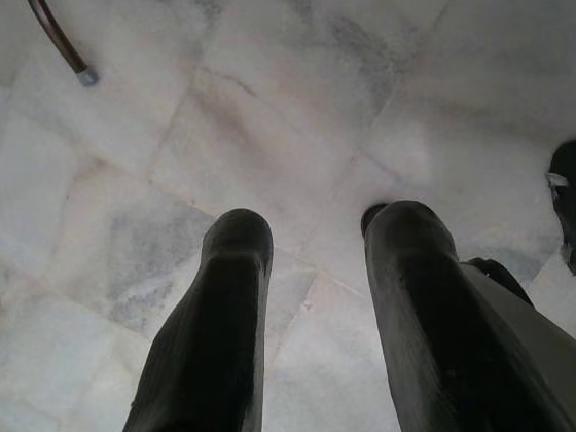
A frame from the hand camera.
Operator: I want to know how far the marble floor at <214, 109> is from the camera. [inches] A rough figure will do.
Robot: about 23 inches
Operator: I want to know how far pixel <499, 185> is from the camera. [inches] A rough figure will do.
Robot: about 21 inches
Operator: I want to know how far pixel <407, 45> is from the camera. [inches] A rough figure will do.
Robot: about 21 inches
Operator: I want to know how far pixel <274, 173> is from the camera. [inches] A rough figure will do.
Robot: about 23 inches
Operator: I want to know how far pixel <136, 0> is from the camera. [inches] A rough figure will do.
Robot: about 23 inches
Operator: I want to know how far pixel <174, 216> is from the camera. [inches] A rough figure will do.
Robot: about 24 inches
